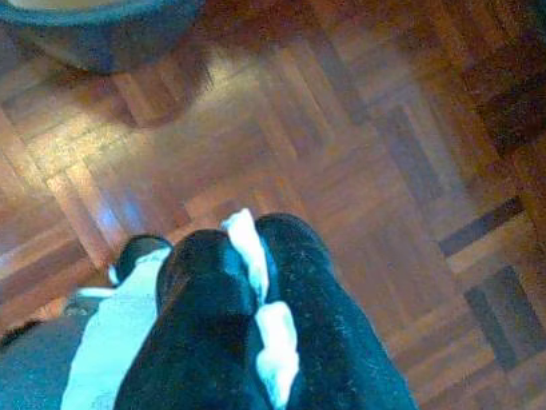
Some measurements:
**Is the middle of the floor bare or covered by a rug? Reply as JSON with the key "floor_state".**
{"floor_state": "bare"}

**From the camera's point of view, is pixel <242, 50> or pixel <268, 245> farther away?**
Pixel <242, 50>

**Depth-wise, the parquet floor located at <371, 152> or the bin located at <79, 16>: which comes first?**
The bin

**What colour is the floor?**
The floor is brown.

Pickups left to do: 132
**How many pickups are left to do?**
132 pickups

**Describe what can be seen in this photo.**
The camera looks down at a floor laid in a parquet pattern, with light reflecting off it on the left. Part of a rounded, bluish container shows at the top left. Two dark, rounded shapes with white pieces between them reach in from the bottom, next to something pale blue.

**Between pixel <242, 50> and pixel <390, 198>, how far is it?**
25.2cm

**What's the range from the camera to pixel <398, 166>?**
66.8cm

